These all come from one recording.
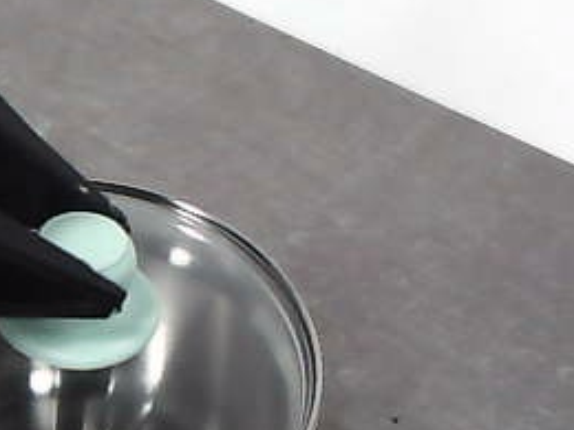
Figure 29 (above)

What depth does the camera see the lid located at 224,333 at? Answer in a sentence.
The camera sees the lid located at 224,333 at a depth of 33.4 cm.
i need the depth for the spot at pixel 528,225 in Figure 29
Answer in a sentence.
The spot at pixel 528,225 in Figure 29 lies at roughly 65.5 cm from the camera.
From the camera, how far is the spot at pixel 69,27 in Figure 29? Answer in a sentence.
The depth of the spot at pixel 69,27 in Figure 29 is 74.1 cm.
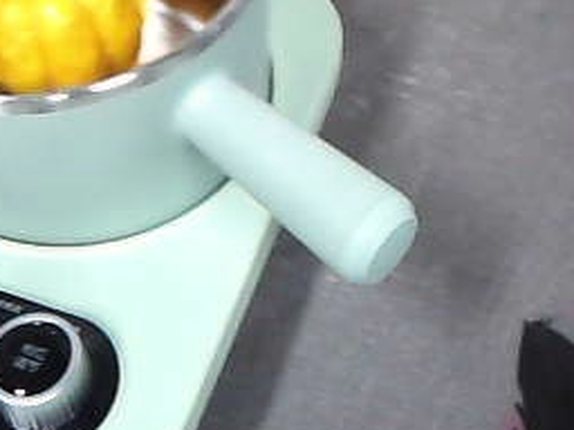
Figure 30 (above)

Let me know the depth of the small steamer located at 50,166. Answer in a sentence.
The estimated depth of the small steamer located at 50,166 from the camera is 33.0 cm.
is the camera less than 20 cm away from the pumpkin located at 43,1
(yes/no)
no
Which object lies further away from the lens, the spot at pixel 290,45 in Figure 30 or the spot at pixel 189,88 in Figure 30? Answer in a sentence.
From the camera's viewpoint, the farther of the spot at pixel 290,45 in Figure 30 and the spot at pixel 189,88 in Figure 30 is the spot at pixel 290,45 in Figure 30.
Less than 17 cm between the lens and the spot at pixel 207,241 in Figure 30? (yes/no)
no
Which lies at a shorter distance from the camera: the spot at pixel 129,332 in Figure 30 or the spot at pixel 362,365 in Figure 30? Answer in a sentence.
Between the spot at pixel 129,332 in Figure 30 and the spot at pixel 362,365 in Figure 30, the one that comes first in depth is the spot at pixel 129,332 in Figure 30.
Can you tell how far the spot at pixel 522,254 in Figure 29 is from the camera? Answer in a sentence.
Measured from the camera, the spot at pixel 522,254 in Figure 29 is 63.0 cm away.
